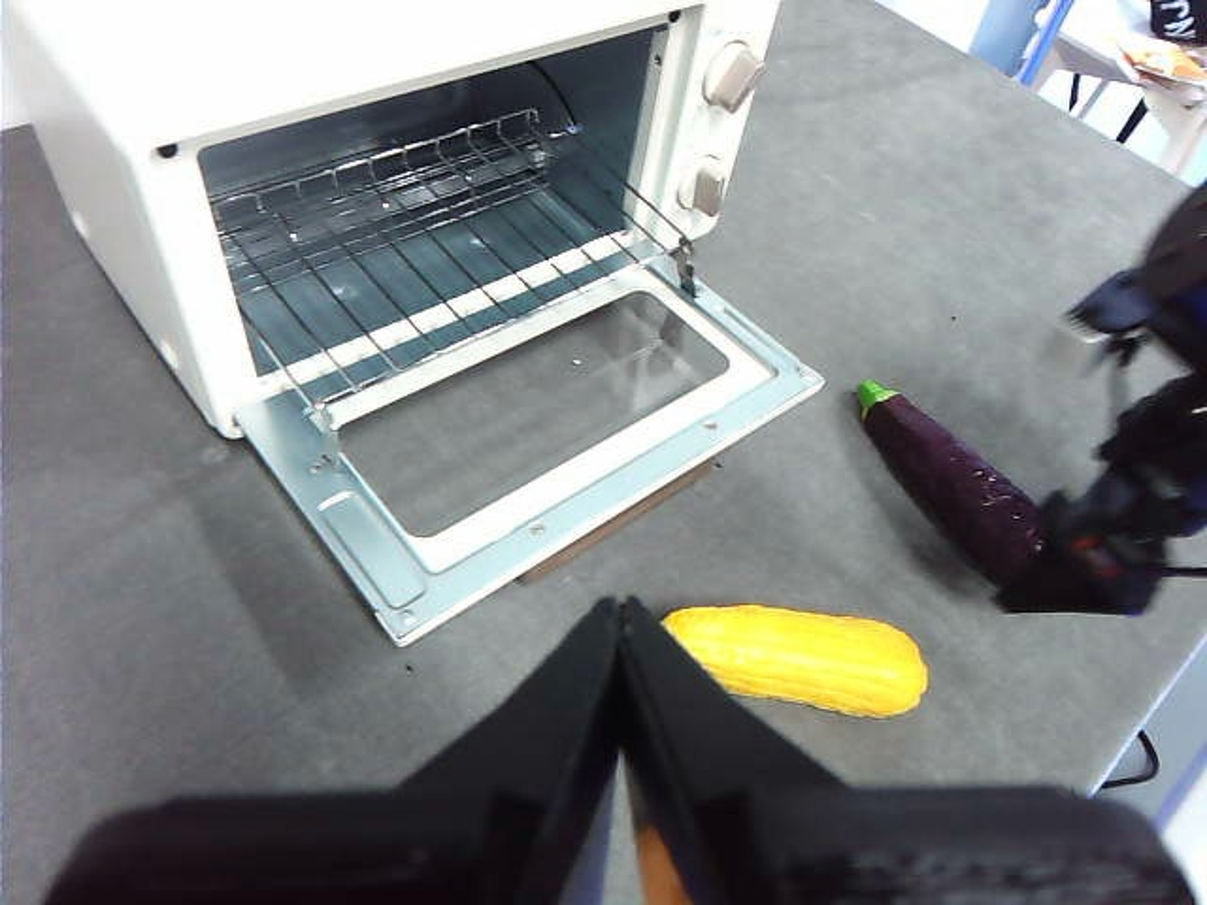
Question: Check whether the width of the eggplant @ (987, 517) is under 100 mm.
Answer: yes

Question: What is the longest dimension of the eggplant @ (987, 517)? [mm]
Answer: about 154 mm

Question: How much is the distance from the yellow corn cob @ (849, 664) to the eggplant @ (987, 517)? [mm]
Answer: about 137 mm

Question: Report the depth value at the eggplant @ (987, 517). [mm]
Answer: about 479 mm

